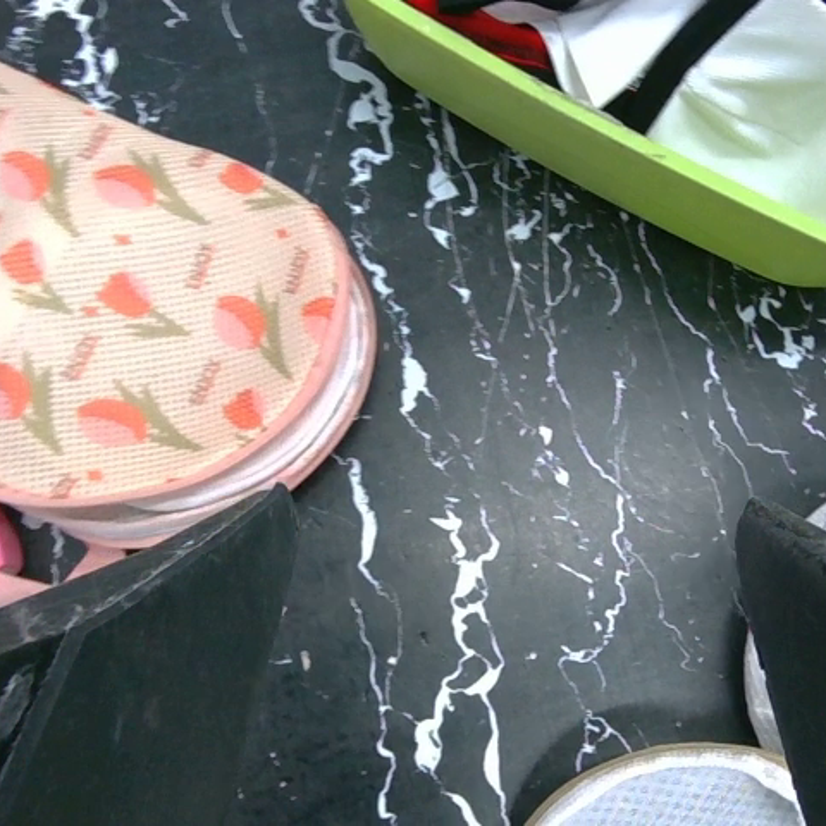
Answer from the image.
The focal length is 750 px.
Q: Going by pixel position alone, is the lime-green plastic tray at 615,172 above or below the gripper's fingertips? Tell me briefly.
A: In the photo, the lime-green plastic tray at 615,172 is above the gripper's fingertips.
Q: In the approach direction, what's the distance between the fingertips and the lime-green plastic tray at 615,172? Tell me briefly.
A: 22.9 cm from the fingertips.
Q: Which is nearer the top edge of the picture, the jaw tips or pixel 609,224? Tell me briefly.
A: Pixel 609,224 is closer to the top edge than the jaw tips.
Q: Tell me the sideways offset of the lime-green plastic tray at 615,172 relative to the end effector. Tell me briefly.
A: Maybe 4.4 cm right.
